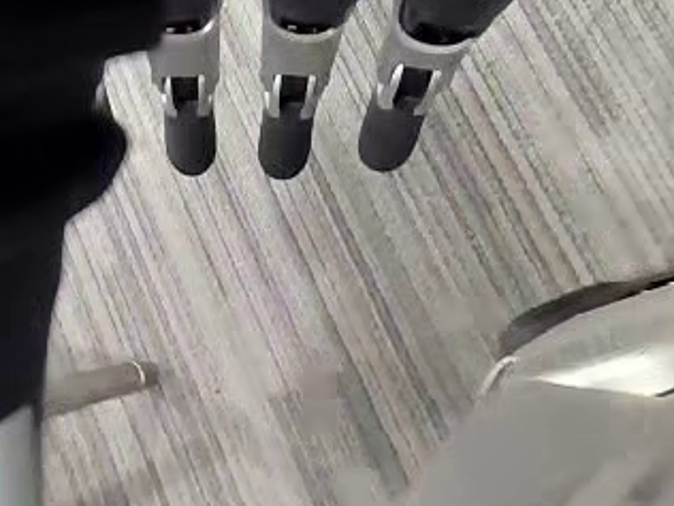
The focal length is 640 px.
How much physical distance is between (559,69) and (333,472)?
1.362 ft

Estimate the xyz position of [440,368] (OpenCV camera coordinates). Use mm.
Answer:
(91, 106, 626)

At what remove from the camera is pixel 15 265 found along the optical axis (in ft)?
0.18

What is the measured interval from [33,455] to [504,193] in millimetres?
582

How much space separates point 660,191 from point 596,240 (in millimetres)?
58

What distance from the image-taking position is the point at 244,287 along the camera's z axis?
26.70 inches

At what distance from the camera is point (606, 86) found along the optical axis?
1.990 feet

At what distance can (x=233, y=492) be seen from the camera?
0.67m

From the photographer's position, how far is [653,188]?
596 millimetres

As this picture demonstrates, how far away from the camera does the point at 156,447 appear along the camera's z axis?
69.4cm

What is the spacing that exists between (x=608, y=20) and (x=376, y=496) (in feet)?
1.50

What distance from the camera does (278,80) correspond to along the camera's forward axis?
6.04 inches

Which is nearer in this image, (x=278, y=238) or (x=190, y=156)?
(x=190, y=156)

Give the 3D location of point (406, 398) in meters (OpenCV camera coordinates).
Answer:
(0.063, 0.137, 0.633)

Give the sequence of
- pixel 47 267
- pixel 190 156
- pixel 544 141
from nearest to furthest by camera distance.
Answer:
pixel 47 267, pixel 190 156, pixel 544 141

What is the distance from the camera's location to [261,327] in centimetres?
67.1

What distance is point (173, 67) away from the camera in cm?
14.1

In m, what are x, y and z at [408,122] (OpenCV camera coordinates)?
(0.018, -0.034, 0.182)

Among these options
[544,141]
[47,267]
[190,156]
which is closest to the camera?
[47,267]

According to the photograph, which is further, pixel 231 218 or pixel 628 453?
pixel 231 218

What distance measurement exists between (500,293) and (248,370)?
0.25 meters

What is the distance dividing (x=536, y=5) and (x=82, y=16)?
629 mm

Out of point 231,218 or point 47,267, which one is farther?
point 231,218
